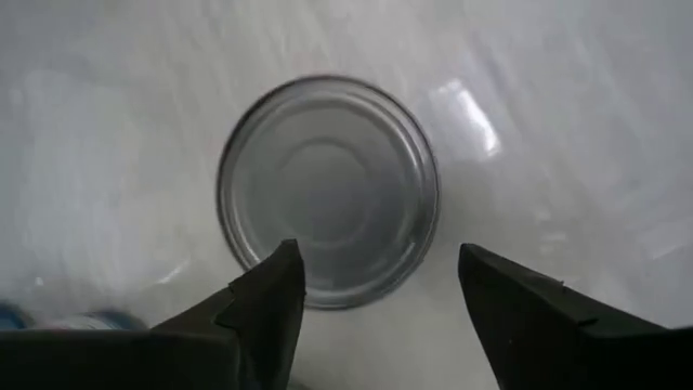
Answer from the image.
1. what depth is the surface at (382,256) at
Close to 5.8 in.
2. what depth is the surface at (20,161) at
Close to 8.7 in.
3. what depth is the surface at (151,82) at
Close to 7.5 in.
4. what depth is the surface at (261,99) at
Close to 6.3 in.
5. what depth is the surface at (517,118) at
Close to 5.3 in.
